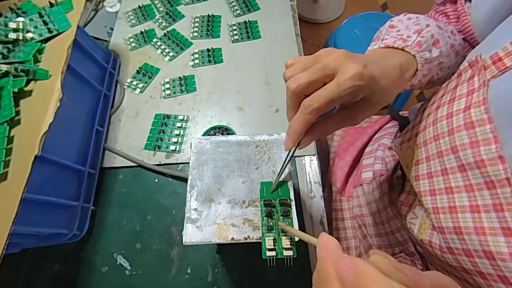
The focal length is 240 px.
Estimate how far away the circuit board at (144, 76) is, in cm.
47.9
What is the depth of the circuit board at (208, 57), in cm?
49.5
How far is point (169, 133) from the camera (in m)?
0.420
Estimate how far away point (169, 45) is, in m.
0.511
